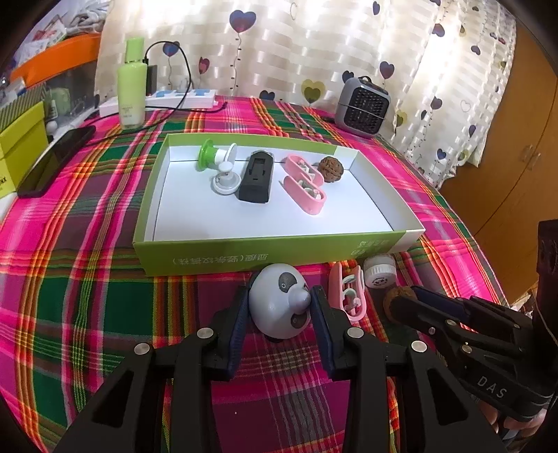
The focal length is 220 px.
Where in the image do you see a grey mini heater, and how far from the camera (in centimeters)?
(363, 103), 38.1 centimeters

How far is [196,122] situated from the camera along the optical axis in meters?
0.29

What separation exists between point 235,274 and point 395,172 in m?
0.35

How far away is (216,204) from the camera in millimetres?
180

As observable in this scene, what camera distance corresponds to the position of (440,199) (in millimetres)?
341

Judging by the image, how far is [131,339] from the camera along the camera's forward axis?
0.09 metres

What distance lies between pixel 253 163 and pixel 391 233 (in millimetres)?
140

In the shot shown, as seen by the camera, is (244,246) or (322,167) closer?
(244,246)

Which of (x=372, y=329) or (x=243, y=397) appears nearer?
(x=243, y=397)

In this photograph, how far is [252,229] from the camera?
0.17m

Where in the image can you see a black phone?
(56, 160)

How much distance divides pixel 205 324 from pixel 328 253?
9.7 centimetres

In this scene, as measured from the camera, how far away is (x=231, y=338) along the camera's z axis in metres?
0.07

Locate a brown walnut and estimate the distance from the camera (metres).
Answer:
(332, 168), 0.232 metres

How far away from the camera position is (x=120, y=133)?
0.24 meters

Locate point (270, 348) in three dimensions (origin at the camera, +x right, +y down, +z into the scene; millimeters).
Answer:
(-5, 72, 112)

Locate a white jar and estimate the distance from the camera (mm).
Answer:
(379, 276), 145 mm

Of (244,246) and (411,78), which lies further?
(411,78)

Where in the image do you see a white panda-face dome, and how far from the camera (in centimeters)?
(279, 307), 10.6 centimeters

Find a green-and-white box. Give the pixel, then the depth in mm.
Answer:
[244,251], 125 mm

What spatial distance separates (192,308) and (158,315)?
22 millimetres

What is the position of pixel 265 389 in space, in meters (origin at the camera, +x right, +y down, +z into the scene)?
(-0.008, 0.090, 0.094)

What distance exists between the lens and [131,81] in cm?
20.3
